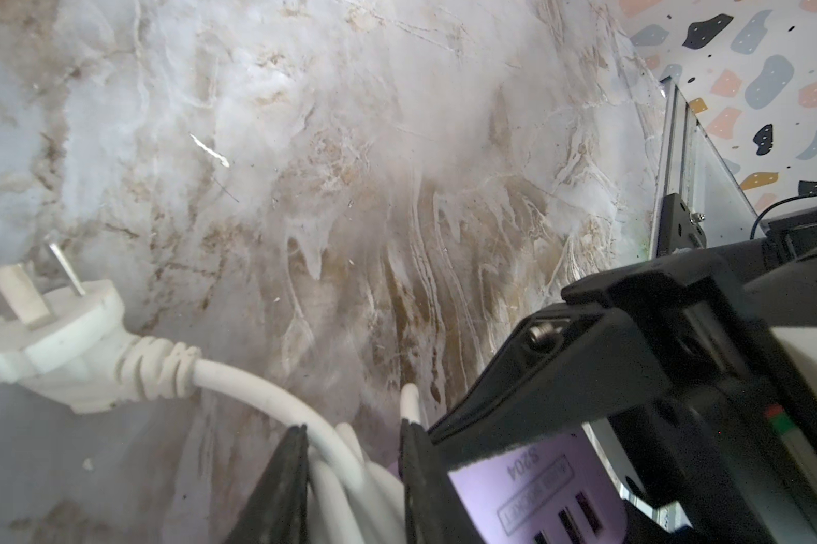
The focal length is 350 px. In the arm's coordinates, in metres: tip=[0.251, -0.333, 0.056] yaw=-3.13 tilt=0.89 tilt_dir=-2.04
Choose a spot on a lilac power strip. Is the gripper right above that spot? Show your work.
Lilac power strip: pixel (537, 495)
Going straight down, the gripper lands at: (357, 443)
Offset right in the image ≈ 0.058 m
Offset up in the image ≈ -0.018 m
Image right, in the arm's axes = (cos(yaw), sin(yaw)) = (cos(-3.13), sin(-3.13)) = (-1.000, -0.012)
Image up, in the arm's axes = (-sin(yaw), cos(yaw)) = (0.012, -1.000)
Move = offset right · image right + offset up · image up = 0.058 · (-1.000, -0.012) + (-0.018) · (0.012, -1.000) = (-0.058, 0.017) m
New position = tip + move = (0.251, -0.333) + (-0.058, 0.017) = (0.193, -0.316) m
Distance to move = √((-0.058)² + 0.017²) = 0.060 m
Lined up (within 0.02 m)? 0.060 ≥ 0.02, so no
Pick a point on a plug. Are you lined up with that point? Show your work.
Plug: pixel (58, 344)
Going straight down, the gripper lands at: (357, 443)
Offset right in the image ≈ -0.072 m
Offset up in the image ≈ 0.024 m
Image right, in the arm's axes = (cos(yaw), sin(yaw)) = (cos(-3.13), sin(-3.13)) = (-1.000, -0.012)
Image up, in the arm's axes = (-sin(yaw), cos(yaw)) = (0.012, -1.000)
Move = offset right · image right + offset up · image up = -0.072 · (-1.000, -0.012) + 0.024 · (0.012, -1.000) = (0.072, -0.023) m
New position = tip + move = (0.251, -0.333) + (0.072, -0.023) = (0.323, -0.356) m
Distance to move = √(0.072² + (-0.023)²) = 0.076 m
Lined up (within 0.02 m)? 0.076 ≥ 0.02, so no
